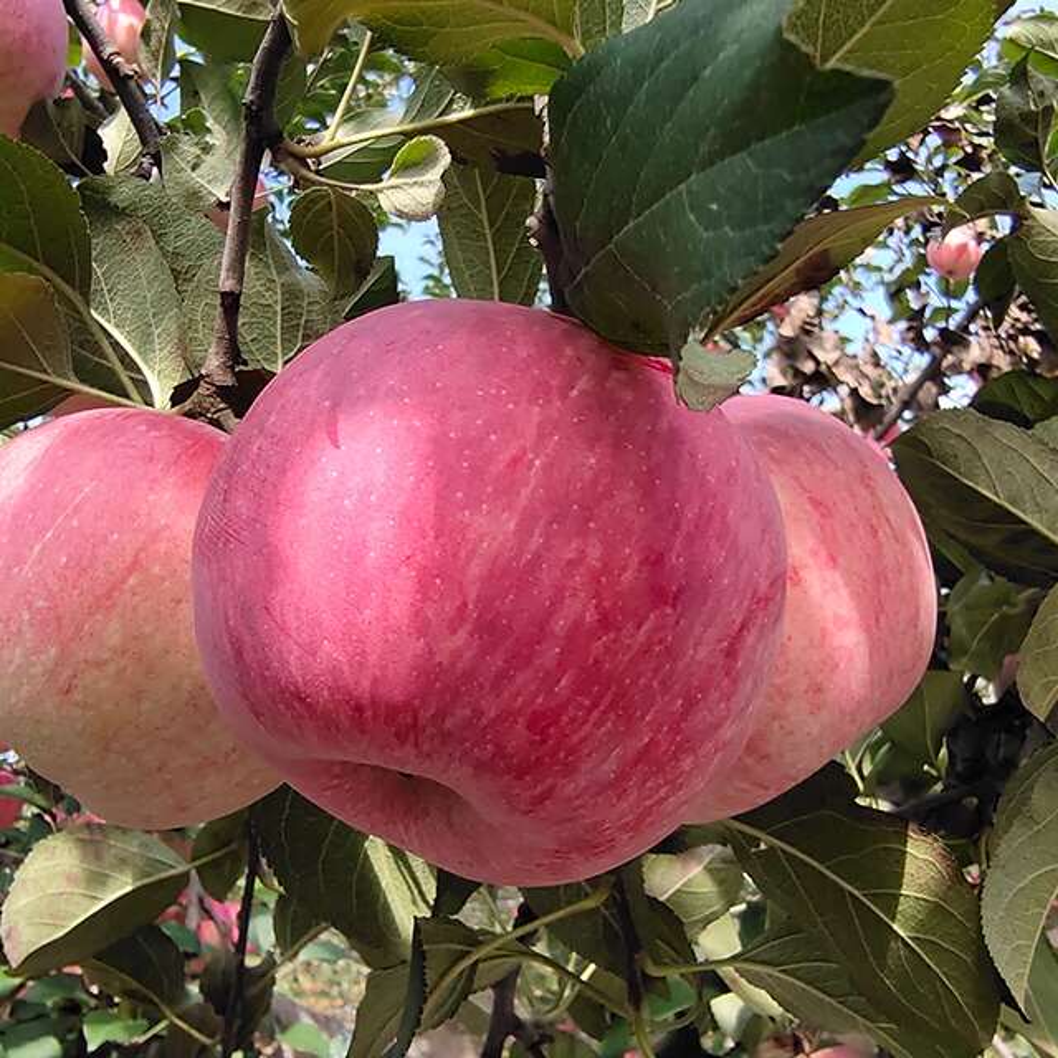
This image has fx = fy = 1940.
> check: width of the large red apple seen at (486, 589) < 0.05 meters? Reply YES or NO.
NO
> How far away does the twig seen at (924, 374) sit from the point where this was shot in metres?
0.516 meters
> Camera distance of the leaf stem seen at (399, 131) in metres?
0.365 meters
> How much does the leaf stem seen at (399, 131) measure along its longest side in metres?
0.046 meters
